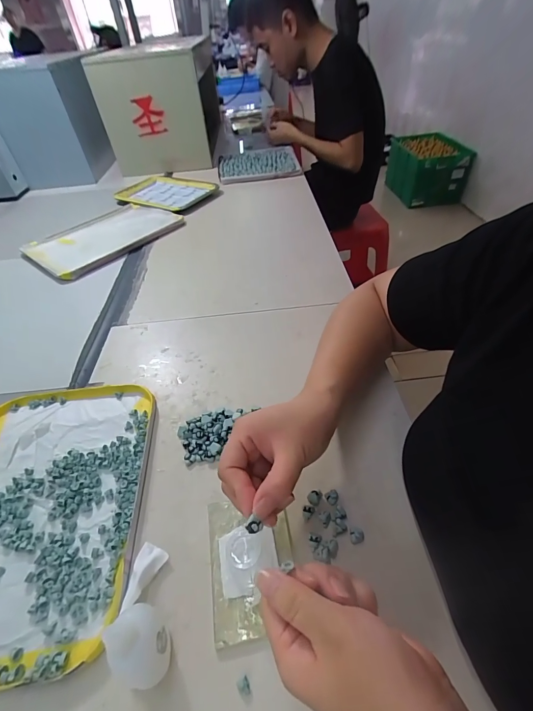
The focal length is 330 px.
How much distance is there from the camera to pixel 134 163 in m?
1.125

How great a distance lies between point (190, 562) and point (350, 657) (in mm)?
165

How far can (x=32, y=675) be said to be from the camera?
0.759 ft

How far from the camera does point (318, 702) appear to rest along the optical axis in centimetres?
16.4

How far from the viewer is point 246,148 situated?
4.269 ft

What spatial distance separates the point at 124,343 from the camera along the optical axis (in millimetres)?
505

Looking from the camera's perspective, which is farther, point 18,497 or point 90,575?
point 18,497

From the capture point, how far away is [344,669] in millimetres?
162

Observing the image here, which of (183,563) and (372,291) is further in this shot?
(372,291)

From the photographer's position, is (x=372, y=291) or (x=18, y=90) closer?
(x=372, y=291)

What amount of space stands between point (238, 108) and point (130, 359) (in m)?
2.250

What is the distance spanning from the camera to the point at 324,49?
1068 millimetres

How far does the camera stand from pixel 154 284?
0.619 meters

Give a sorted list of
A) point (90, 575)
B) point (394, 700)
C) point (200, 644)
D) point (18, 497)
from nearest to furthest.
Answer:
point (394, 700)
point (200, 644)
point (90, 575)
point (18, 497)

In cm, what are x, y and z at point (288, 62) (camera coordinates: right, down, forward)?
(7.4, -99.3, 115.2)

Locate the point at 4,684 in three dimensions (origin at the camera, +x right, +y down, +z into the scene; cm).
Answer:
(-18.7, 23.5, 23.0)

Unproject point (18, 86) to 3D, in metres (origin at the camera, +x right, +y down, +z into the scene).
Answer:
(-0.672, -0.724, 0.921)

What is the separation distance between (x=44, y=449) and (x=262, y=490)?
0.286m

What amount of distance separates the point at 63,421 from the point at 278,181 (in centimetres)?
88.4

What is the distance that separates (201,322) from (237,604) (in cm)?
38.1

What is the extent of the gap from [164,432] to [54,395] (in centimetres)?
16.7

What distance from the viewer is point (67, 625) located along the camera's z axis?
9.95 inches

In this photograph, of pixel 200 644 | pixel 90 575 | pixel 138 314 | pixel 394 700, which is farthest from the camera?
pixel 138 314
